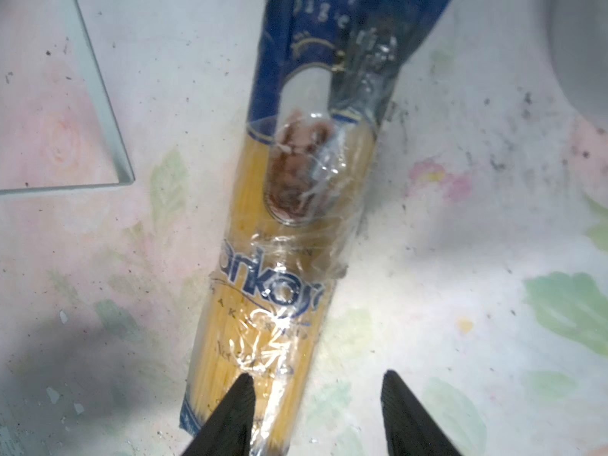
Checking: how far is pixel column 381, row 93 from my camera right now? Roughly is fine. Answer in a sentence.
Relative to the camera, pixel column 381, row 93 sits at a depth of 0.09 meters.

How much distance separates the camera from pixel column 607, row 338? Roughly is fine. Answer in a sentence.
Along the camera's viewing axis, pixel column 607, row 338 is 0.11 meters out.

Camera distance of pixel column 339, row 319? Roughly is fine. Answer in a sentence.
In camera coordinates, pixel column 339, row 319 has a depth of 0.15 meters.

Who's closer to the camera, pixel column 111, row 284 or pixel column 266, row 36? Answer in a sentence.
The nearer to the camera, of pixel column 111, row 284 and pixel column 266, row 36, is pixel column 266, row 36.

